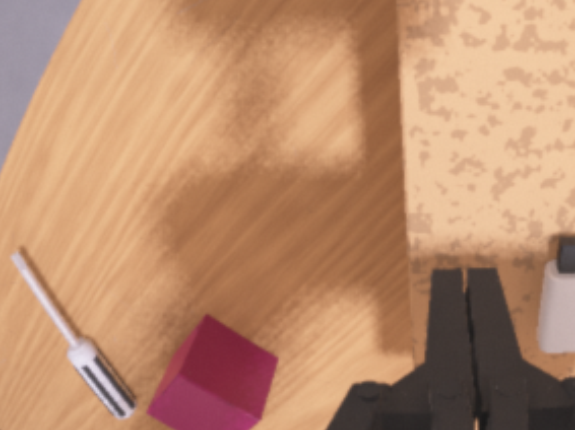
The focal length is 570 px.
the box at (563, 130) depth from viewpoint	12.2 cm.
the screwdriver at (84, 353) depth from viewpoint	32.4 cm.
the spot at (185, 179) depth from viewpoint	26.1 cm.
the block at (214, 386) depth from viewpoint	27.0 cm.
